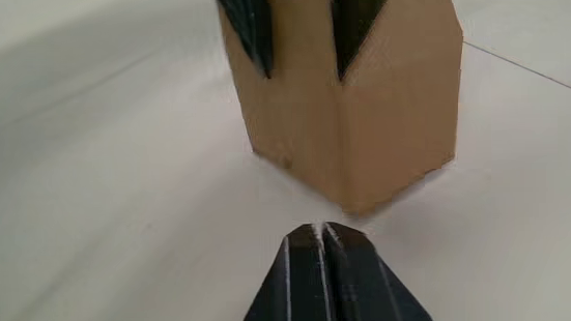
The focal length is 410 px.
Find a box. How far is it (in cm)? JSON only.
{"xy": [344, 57], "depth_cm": 15.1}
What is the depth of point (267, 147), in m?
0.230
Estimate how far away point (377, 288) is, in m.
0.068
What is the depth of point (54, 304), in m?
0.203
